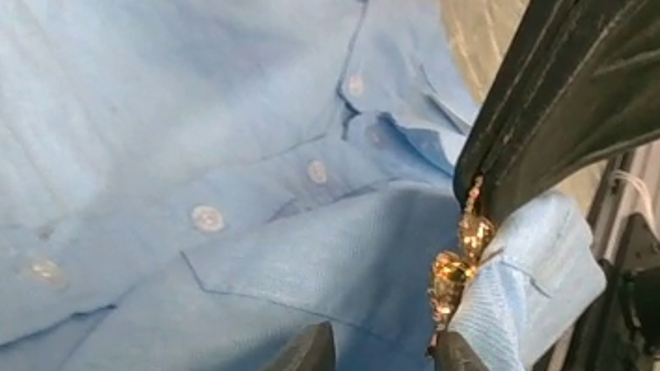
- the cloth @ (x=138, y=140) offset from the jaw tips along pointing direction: 0.110 m
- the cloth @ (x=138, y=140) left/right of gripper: left
